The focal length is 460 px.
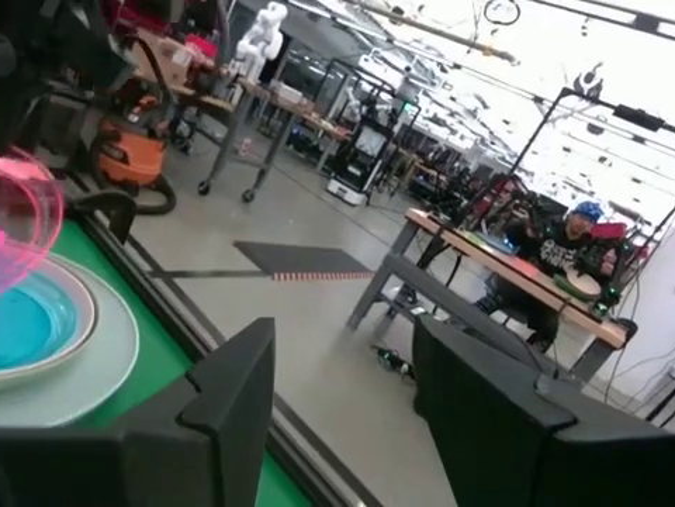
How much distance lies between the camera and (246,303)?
7.829 ft

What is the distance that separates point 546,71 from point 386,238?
230.9 cm

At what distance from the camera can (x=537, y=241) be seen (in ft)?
8.70

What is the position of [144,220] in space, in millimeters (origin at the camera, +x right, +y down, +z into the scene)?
(-1151, -197, 2625)

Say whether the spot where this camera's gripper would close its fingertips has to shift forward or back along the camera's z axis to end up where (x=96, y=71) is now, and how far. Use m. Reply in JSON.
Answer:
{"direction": "forward", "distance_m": 0.222}

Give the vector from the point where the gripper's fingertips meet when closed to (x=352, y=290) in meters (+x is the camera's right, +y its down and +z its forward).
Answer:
(0.098, 0.251, 3.228)

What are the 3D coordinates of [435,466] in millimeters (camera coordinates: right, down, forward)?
(413, 910, 1979)

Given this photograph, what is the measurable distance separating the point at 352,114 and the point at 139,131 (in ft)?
11.04

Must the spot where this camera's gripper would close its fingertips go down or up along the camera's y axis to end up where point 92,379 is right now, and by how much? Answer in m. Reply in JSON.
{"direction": "down", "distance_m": 0.081}

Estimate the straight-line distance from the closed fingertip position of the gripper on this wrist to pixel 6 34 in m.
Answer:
0.35

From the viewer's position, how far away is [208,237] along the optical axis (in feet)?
9.49

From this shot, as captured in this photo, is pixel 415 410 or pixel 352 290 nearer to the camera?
pixel 415 410

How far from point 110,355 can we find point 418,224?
228.7 centimetres

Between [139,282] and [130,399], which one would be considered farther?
[139,282]

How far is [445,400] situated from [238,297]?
238.8 centimetres

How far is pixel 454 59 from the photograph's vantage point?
5.09 meters

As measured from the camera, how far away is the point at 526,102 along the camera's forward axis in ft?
15.96

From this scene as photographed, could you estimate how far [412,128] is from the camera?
5.46m

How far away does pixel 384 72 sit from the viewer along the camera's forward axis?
18.025 feet

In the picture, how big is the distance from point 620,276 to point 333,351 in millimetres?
1528

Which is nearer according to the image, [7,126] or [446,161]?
[7,126]

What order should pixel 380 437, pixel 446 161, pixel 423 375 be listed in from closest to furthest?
pixel 423 375 → pixel 380 437 → pixel 446 161

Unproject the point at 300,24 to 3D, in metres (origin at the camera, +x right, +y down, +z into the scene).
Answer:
(-0.462, -2.776, 5.522)

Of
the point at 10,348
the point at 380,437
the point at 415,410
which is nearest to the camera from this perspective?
the point at 10,348

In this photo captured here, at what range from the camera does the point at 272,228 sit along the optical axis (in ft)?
11.97

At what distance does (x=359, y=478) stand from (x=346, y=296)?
1609 millimetres

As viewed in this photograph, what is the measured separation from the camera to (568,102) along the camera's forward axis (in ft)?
10.15
